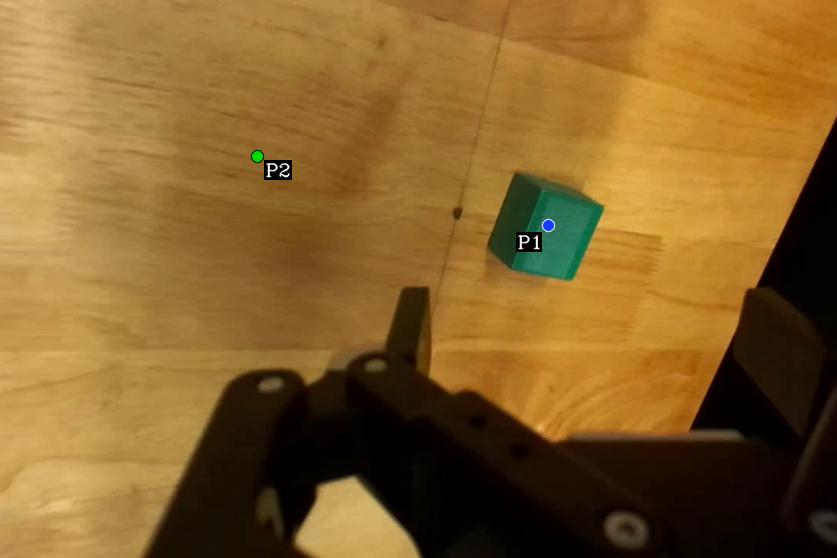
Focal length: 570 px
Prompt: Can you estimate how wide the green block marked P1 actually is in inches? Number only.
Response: 2.1

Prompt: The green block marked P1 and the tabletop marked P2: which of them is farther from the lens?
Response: green block

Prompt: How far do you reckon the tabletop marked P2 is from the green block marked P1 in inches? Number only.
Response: 5.7

